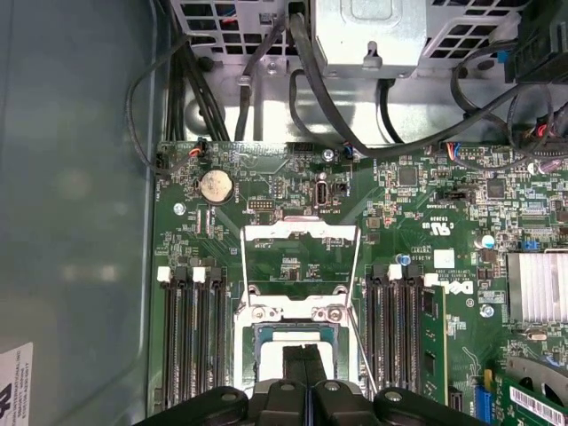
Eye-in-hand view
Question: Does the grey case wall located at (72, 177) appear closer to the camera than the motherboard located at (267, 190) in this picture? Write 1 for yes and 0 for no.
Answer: 1

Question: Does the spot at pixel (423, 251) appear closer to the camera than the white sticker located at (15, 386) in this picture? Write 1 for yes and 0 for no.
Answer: 0

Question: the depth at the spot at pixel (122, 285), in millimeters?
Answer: That's 185mm.

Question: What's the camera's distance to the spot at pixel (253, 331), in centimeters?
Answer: Close to 21.6cm.

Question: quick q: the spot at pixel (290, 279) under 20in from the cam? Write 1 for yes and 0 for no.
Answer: 1

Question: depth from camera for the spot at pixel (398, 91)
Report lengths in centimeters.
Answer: I'd estimate 24.7cm.

